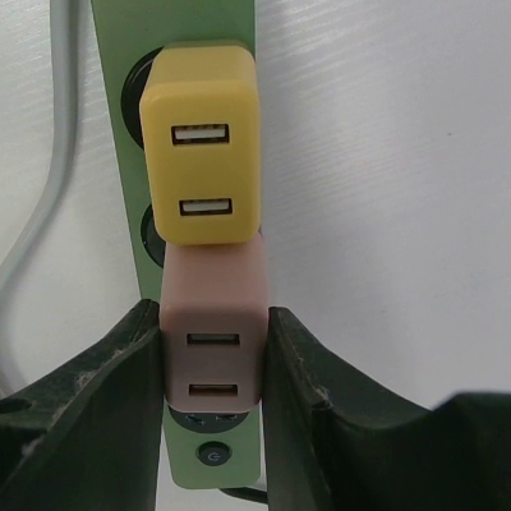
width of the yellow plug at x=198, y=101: 25 mm
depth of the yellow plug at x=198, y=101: 103 mm
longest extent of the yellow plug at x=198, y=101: 50 mm
